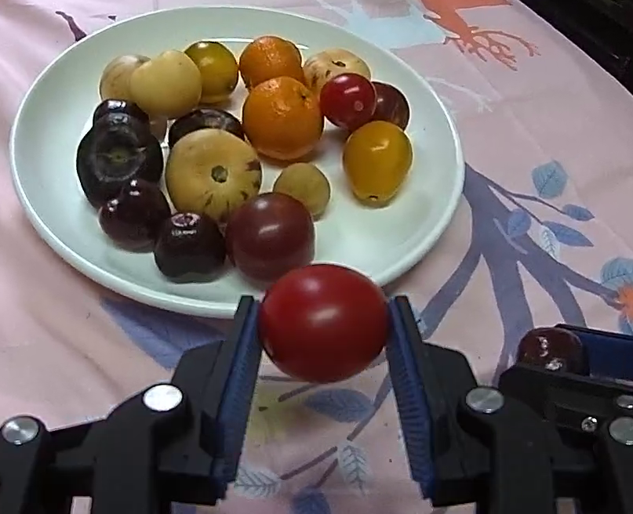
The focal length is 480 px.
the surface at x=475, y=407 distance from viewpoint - 81 millimeters
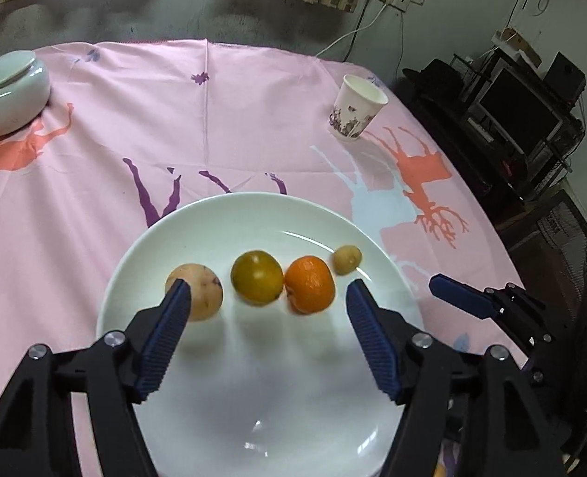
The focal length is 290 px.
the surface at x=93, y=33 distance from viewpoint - 595 millimeters
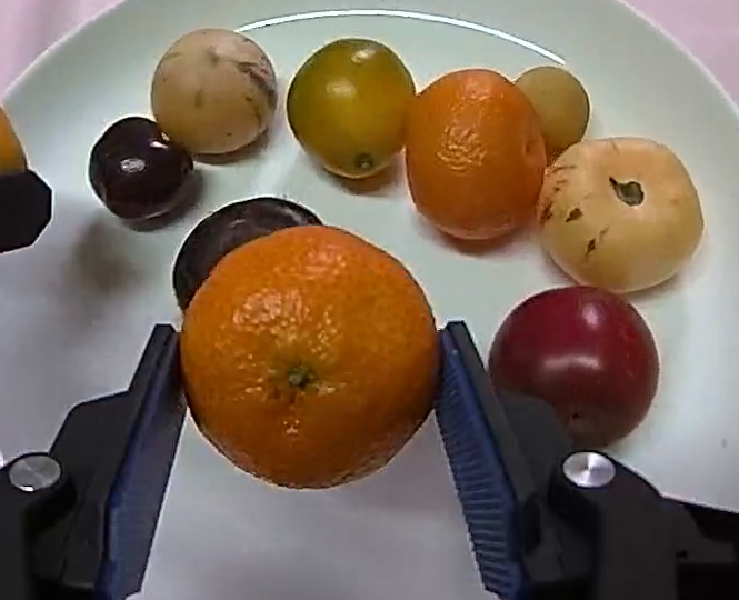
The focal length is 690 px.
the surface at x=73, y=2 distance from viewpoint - 269 millimeters
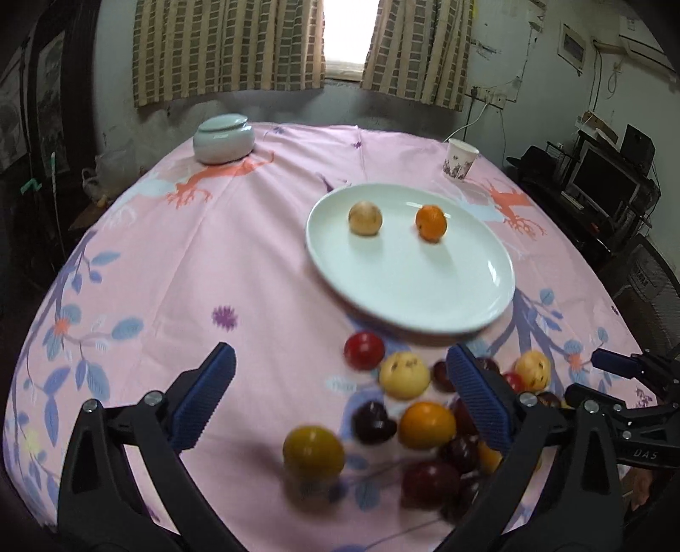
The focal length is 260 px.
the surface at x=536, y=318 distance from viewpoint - 258 millimeters
